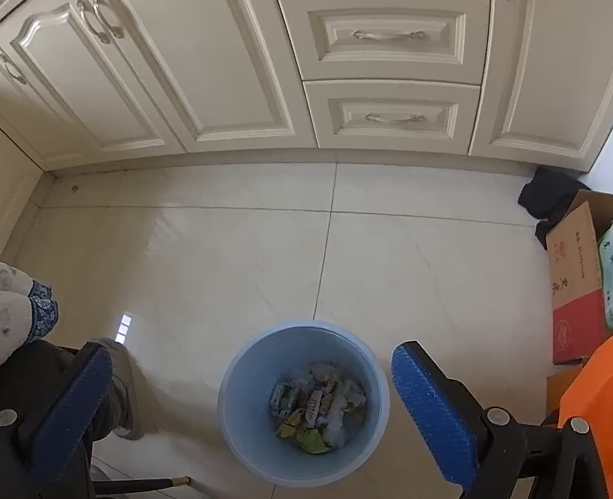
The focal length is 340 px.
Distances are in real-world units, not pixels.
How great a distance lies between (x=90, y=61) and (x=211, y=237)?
0.57m

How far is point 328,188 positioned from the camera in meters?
0.88

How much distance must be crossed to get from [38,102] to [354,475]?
1304 mm

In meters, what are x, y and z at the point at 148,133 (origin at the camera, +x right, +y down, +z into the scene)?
(-0.448, -0.340, 0.866)

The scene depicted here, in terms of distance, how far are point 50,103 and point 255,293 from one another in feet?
2.77

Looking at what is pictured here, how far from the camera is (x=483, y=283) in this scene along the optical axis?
69.6 cm

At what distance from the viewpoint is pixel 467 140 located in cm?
72.4

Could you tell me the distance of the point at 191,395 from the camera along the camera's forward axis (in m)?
0.68

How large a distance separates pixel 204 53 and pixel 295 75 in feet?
0.66

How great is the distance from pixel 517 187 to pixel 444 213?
250 mm

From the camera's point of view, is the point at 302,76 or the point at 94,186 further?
the point at 94,186

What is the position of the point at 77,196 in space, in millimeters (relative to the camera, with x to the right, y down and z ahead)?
(-863, -204, 1067)

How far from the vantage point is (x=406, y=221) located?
31.47 inches

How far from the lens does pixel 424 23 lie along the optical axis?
19.15 inches

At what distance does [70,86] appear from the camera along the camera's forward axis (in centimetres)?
68.8

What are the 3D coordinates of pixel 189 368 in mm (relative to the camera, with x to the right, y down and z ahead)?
(-261, 276, 711)

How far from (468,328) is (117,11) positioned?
996 mm

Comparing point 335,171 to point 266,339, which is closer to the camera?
point 266,339

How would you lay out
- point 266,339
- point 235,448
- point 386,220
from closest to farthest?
point 235,448
point 266,339
point 386,220

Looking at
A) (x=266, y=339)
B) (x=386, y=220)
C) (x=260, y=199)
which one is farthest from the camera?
(x=260, y=199)

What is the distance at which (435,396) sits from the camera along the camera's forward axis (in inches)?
3.31

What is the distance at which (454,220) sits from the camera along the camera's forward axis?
779 millimetres
